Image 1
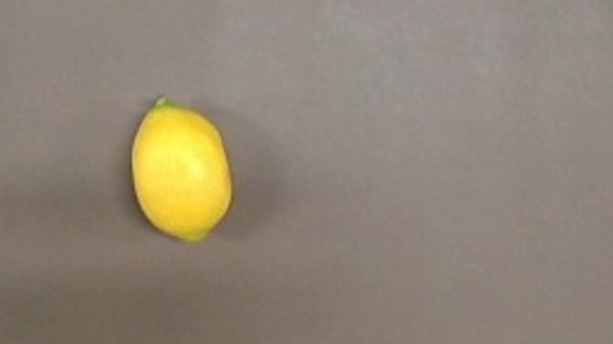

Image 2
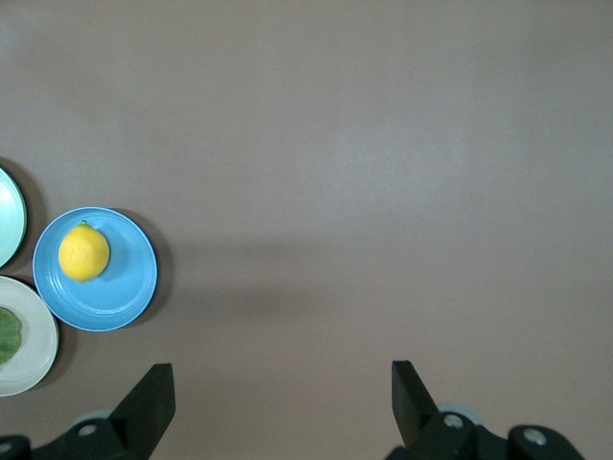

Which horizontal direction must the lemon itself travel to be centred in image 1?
right
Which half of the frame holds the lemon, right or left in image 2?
left
